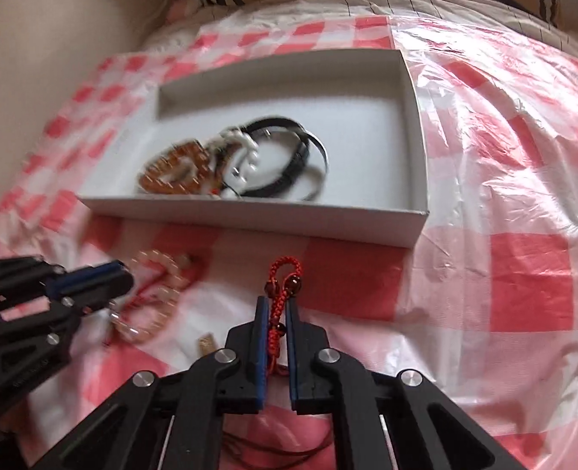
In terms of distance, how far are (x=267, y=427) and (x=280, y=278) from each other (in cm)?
8.1

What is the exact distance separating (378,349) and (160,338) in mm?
125

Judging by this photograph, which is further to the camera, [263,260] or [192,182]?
[192,182]

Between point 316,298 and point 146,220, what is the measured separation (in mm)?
153

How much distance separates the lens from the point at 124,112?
1.109 feet

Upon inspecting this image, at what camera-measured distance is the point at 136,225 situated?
19.8cm

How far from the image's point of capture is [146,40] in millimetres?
660

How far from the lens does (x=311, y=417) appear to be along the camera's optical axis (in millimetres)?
101

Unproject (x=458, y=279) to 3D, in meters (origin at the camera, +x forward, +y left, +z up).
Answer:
(0.116, -0.089, -0.023)

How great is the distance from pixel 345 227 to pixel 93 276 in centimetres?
15.2

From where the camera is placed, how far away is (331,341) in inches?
4.76

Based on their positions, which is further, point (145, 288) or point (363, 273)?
point (145, 288)

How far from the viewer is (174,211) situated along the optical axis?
0.550ft

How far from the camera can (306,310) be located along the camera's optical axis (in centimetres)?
13.3

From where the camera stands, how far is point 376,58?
19.6 cm

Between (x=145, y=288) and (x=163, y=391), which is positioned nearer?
(x=163, y=391)

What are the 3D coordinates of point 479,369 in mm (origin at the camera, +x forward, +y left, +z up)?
(91, -94, -65)

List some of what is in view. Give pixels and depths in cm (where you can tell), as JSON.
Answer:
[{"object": "red braided cord", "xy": [281, 283]}, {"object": "pink bead bracelet", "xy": [156, 292]}, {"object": "beige wall", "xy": [18, 39]}, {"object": "gold square charm", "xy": [206, 344], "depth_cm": 13.0}, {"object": "amber bead bracelet", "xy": [172, 170]}, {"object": "white box", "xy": [258, 215], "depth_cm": 14.6}]
